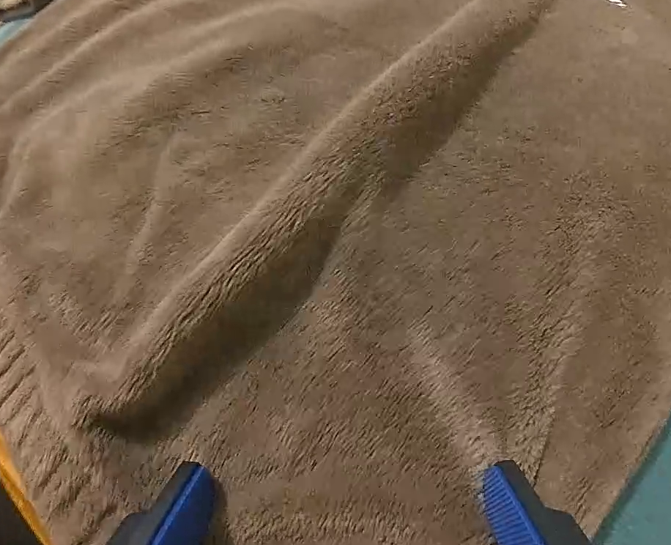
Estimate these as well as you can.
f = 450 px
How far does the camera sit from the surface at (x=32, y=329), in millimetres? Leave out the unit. 133
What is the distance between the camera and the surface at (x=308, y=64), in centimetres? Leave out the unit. 19.0
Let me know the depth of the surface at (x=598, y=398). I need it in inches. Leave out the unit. 4.6
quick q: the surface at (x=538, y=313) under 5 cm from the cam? no
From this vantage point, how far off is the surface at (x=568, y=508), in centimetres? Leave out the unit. 10.2
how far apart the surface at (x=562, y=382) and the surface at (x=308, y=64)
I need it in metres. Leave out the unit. 0.165
